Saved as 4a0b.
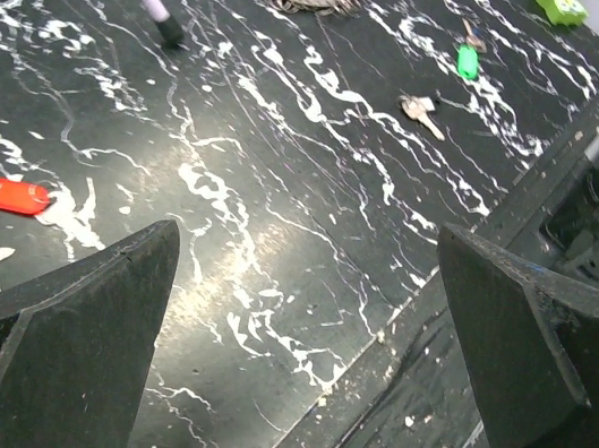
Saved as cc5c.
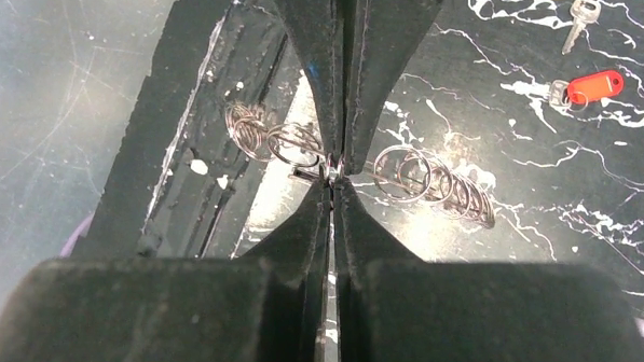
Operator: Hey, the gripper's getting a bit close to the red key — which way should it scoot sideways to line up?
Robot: Right
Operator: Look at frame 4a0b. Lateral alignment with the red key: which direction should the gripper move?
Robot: Left
